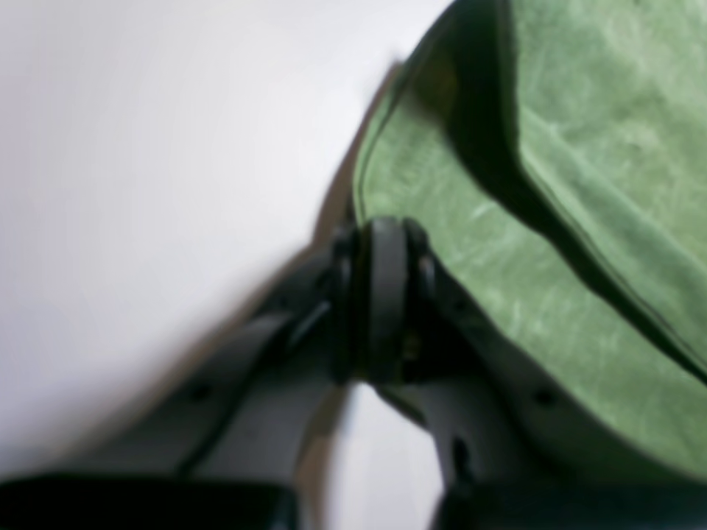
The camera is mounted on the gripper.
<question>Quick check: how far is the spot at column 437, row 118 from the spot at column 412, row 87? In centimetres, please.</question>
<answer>1.2 centimetres.</answer>
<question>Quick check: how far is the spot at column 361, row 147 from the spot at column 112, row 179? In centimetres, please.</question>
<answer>6.8 centimetres.</answer>
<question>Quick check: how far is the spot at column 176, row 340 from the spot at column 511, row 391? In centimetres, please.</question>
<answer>8.7 centimetres.</answer>
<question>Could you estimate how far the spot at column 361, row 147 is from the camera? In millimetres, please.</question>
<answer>121 millimetres.</answer>
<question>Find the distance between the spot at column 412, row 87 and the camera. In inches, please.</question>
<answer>4.8 inches.</answer>
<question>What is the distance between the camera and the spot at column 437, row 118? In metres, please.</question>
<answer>0.122 metres.</answer>
